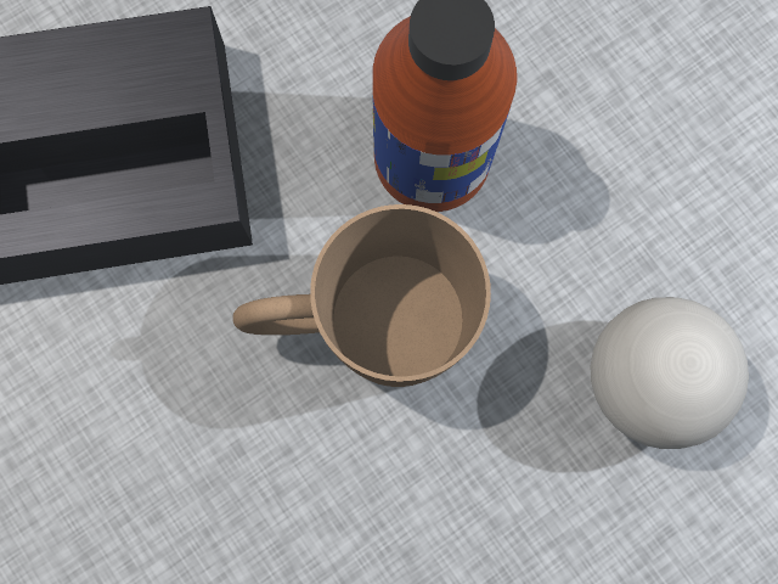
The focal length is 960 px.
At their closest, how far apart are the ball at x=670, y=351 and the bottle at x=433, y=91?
about 86mm
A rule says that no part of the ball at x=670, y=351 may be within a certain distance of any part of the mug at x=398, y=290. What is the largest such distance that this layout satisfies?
about 52mm
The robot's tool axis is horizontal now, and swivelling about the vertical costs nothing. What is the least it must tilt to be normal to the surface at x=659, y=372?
about 67°
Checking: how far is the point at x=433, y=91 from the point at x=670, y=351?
about 139mm
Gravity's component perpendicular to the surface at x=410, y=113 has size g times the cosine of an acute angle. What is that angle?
about 60°
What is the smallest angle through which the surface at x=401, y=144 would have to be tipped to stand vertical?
about 0°
